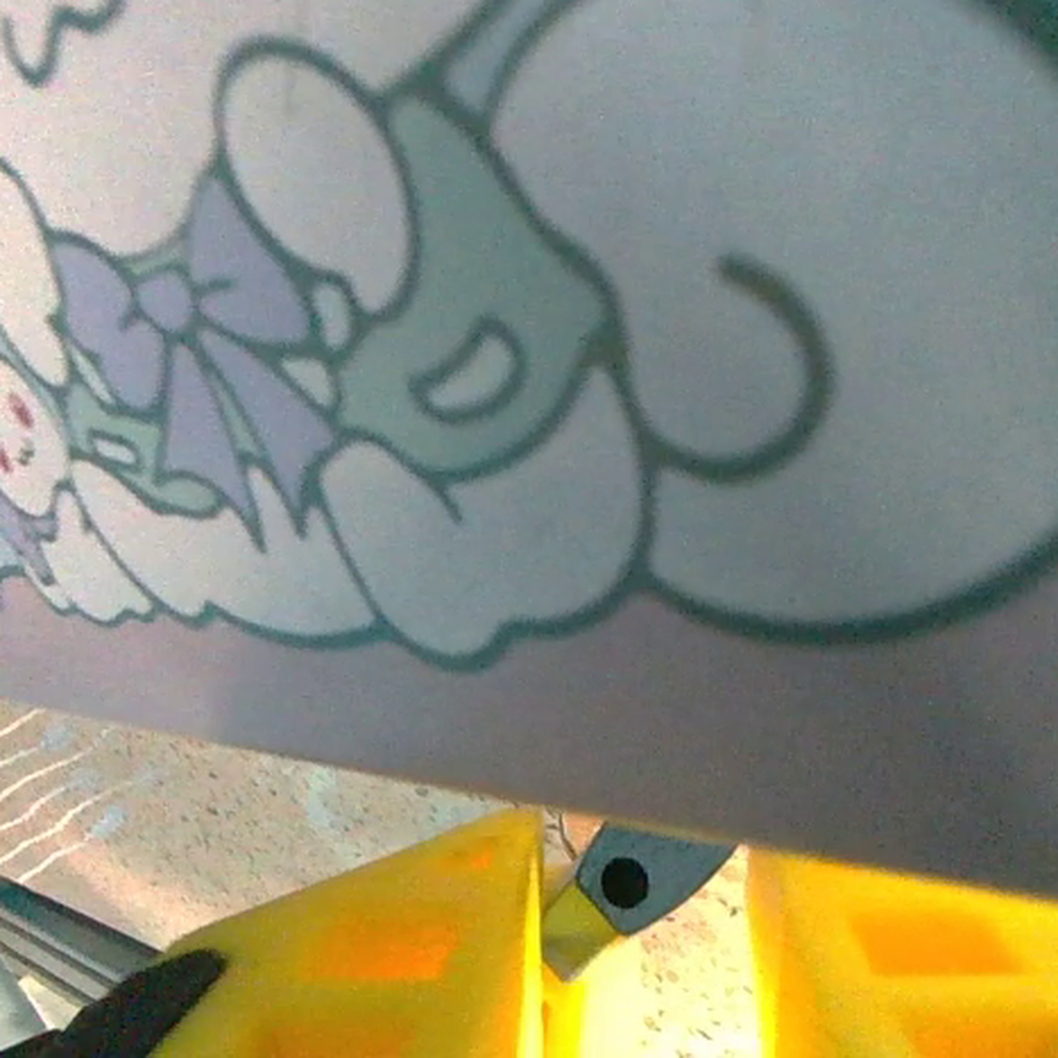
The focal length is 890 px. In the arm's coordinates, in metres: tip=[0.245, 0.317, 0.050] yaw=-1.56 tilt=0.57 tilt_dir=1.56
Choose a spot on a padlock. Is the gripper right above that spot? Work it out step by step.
Padlock: pixel (630, 875)
Where the gripper would land: (809, 660)
Error right in the picture ≈ -0.008 m
Error up in the picture ≈ -0.016 m
Picture right, in the arm's axes = (cos(yaw), sin(yaw)) = (cos(-1.56), sin(-1.56)) = (0.011, -1.000)
Picture up, in the arm's axes = (-sin(yaw), cos(yaw)) = (1.000, 0.011)
Move = error right * picture right + error up * picture up = -0.008 * (0.011, -1.000) + (-0.016) * (1.000, 0.011) = (-0.016, 0.008) m
Target = tip + move = (0.245, 0.317) + (-0.016, 0.008) = (0.229, 0.325) m
Length of the move = sqrt((-0.016)^2 + 0.008^2) = 0.018 m
Lined up (within 0.02 m)? 0.018 < 0.02, so yes
